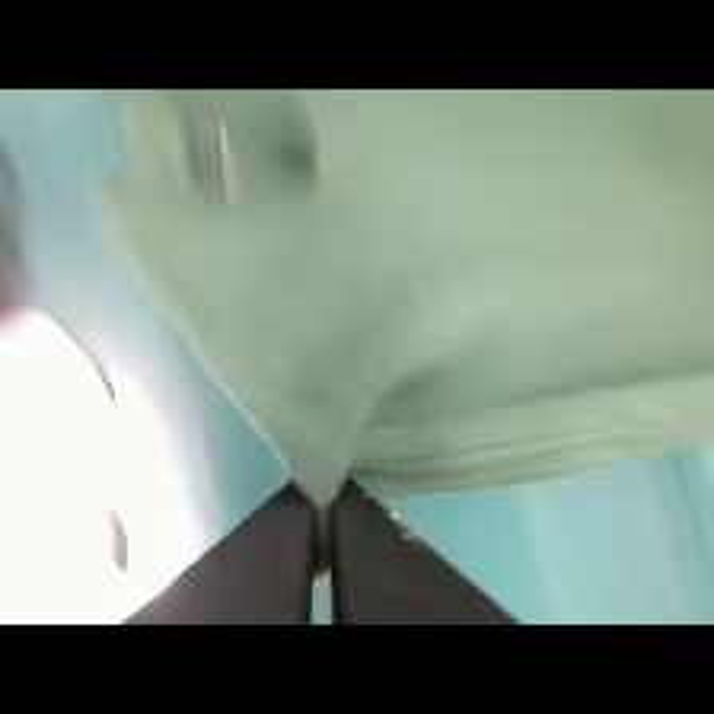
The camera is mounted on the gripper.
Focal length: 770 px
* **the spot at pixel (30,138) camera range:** 17.4 inches
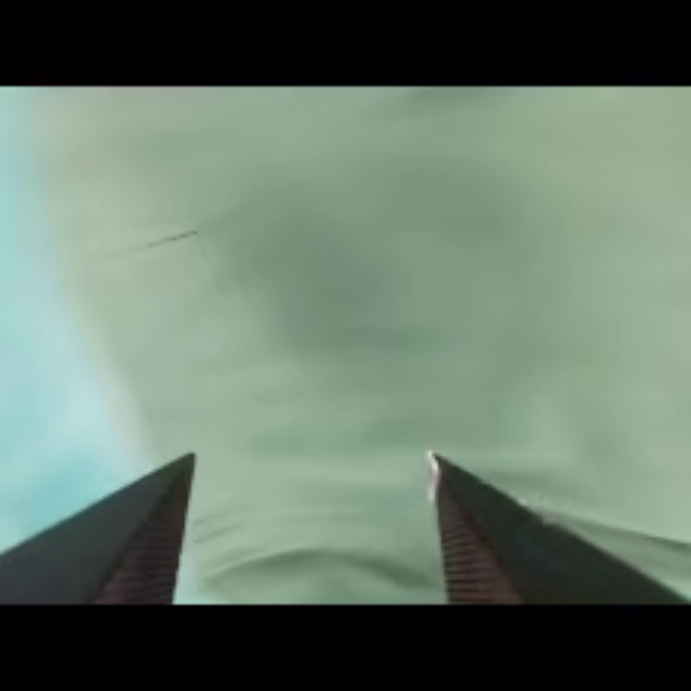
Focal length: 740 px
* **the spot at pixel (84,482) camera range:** 13.3 inches
